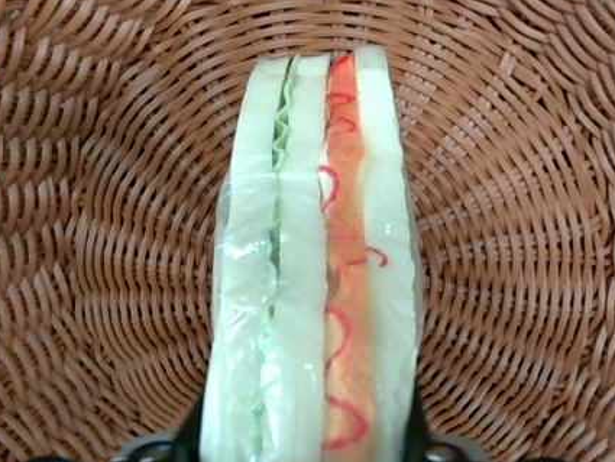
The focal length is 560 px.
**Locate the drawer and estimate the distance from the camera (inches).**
not in this picture

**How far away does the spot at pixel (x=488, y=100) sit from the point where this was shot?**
8.1 inches

